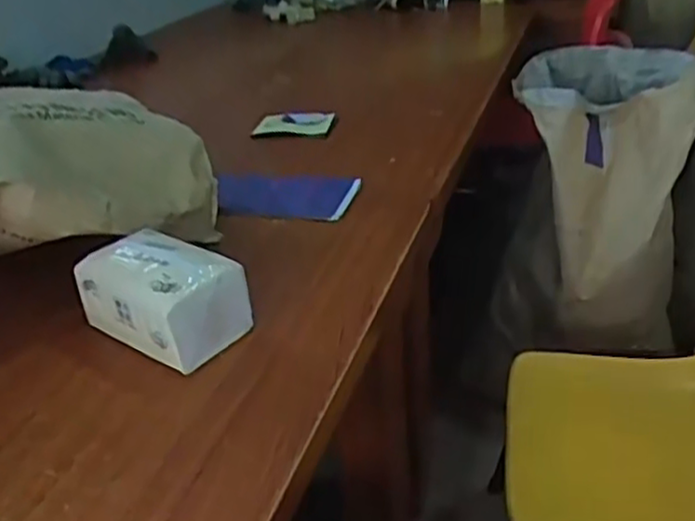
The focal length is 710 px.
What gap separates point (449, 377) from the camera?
140.5 centimetres

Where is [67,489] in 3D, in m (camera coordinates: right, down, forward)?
(-0.192, 0.157, 0.483)

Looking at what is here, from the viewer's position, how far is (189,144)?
0.80 m

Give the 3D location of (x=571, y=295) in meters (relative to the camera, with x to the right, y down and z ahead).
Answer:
(0.359, 0.056, 1.131)

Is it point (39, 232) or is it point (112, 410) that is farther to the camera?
point (39, 232)

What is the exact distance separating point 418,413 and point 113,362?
0.69 metres

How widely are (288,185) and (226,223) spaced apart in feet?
0.33

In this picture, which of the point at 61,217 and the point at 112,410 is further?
the point at 61,217

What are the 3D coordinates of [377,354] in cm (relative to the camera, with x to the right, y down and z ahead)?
(4.4, 13.9, 104.7)

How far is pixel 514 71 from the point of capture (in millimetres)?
1208

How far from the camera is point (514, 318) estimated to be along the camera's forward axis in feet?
4.13

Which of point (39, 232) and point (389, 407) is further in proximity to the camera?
point (389, 407)

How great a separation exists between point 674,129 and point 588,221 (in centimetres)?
17.9

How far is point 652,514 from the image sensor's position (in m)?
0.81

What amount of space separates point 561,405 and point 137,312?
0.60m

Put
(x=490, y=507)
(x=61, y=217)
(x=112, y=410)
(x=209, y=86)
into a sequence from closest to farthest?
1. (x=112, y=410)
2. (x=61, y=217)
3. (x=490, y=507)
4. (x=209, y=86)

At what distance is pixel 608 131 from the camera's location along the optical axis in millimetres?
1095

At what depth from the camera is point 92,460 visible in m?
0.51

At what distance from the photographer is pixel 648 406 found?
0.90m

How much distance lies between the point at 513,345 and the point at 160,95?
88.3cm

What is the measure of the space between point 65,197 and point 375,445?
2.227 ft

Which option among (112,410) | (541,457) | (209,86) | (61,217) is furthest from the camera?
(209,86)

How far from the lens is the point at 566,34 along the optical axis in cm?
134.8
